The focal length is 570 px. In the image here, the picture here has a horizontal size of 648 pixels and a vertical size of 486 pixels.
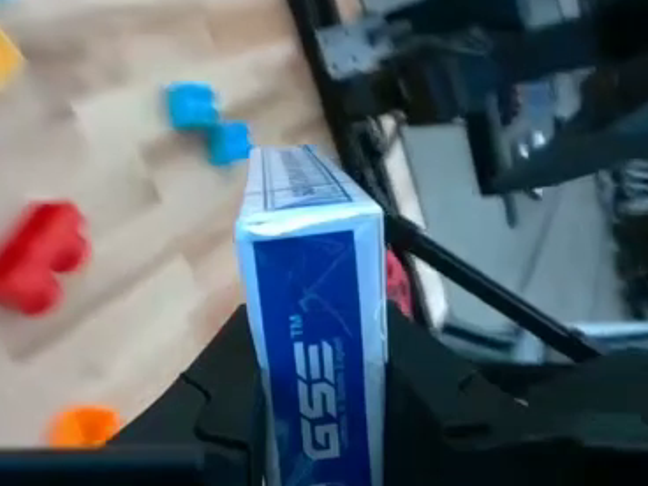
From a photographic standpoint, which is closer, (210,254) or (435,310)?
(210,254)

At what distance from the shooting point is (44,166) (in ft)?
1.11

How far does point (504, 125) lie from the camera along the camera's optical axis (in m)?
1.03

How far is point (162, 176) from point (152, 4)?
0.461 feet

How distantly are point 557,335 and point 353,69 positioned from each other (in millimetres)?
364

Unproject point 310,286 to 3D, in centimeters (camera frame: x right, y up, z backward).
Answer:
(-0.2, -0.6, -7.8)

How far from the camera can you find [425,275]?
808mm

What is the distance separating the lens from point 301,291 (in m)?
0.08

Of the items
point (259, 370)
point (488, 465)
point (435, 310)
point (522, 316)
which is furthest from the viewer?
point (435, 310)

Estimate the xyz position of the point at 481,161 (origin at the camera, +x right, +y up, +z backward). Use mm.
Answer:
(276, 147, -1055)

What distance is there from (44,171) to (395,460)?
1.081 ft

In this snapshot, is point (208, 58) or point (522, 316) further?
point (522, 316)

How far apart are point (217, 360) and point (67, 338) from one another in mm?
302

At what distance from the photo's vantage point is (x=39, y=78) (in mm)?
342

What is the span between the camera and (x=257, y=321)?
79 millimetres

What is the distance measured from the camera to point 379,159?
2.288 feet

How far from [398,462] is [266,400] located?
0.02 meters

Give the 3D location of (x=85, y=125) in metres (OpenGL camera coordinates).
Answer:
(-0.162, 0.079, -0.368)

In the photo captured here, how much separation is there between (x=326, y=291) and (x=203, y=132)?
41.6 centimetres

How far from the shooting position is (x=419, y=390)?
7.3cm

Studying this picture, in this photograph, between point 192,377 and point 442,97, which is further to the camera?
point 442,97

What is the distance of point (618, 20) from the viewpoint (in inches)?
9.32

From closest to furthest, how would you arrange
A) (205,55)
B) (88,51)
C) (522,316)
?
(88,51)
(205,55)
(522,316)
